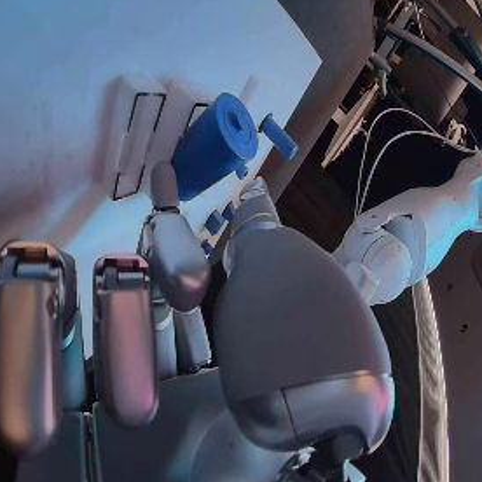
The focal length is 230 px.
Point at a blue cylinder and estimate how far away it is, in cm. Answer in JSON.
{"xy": [192, 165], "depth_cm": 12.6}
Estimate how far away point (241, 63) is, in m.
0.152
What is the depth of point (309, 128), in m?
0.455
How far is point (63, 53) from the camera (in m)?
0.068
